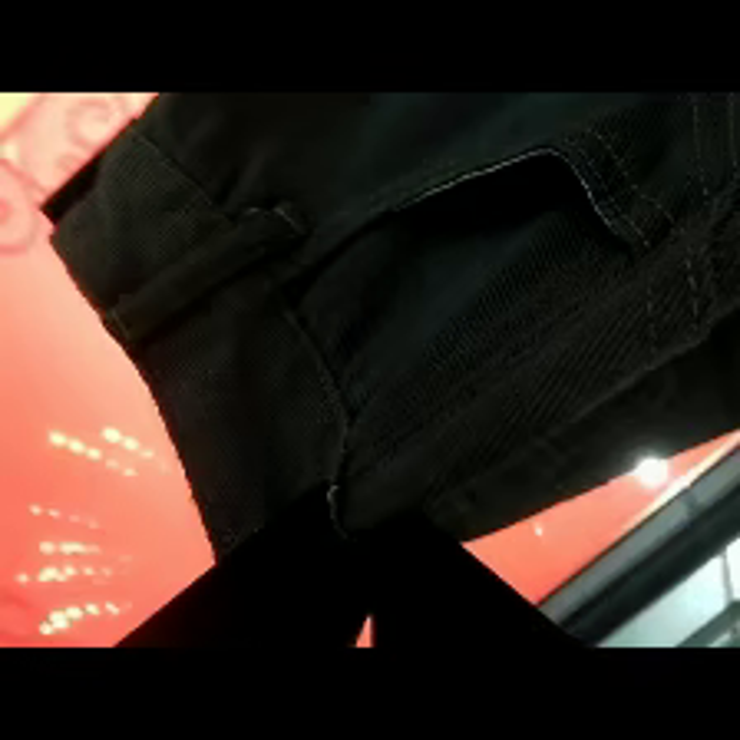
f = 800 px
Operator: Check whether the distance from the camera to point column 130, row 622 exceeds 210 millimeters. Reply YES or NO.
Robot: YES
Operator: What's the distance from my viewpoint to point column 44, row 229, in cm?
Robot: 29.7 centimeters
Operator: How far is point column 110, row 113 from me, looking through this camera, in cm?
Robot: 27.8 centimeters
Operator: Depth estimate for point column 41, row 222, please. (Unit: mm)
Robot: 296 millimeters
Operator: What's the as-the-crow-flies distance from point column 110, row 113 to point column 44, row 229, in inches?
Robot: 2.0 inches
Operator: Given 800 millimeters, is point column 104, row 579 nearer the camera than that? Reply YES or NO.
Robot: YES
